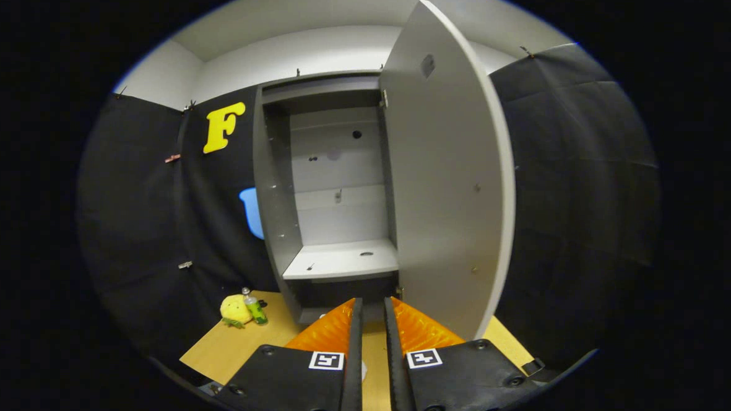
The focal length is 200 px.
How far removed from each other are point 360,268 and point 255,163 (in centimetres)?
41.9

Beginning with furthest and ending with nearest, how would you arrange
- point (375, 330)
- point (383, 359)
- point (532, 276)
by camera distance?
point (532, 276)
point (375, 330)
point (383, 359)

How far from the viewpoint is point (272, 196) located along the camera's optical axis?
0.53 metres

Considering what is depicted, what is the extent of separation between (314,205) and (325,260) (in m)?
0.26

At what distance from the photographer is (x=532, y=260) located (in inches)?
31.28

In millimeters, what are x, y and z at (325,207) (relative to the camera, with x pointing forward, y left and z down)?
(757, 152, 6)

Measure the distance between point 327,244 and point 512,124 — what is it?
1203 millimetres

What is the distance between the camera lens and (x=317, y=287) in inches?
29.43

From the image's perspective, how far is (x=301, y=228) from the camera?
751 mm

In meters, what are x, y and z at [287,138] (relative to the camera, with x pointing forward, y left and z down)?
(0.668, 0.285, -0.280)

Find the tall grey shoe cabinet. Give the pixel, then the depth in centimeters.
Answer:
[336, 181], 75.1 centimeters

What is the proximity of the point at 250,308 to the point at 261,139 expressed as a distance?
26.70 inches

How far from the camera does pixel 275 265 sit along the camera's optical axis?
18.85 inches

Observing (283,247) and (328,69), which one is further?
(328,69)

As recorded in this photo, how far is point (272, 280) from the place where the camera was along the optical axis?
92.0cm

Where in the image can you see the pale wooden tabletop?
(243,348)

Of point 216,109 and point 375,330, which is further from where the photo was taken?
point 216,109

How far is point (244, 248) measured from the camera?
896 mm

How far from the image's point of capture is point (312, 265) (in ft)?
1.85

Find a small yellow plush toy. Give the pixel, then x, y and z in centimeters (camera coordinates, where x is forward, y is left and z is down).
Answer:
[235,309], at (59.2, 53.5, 47.6)
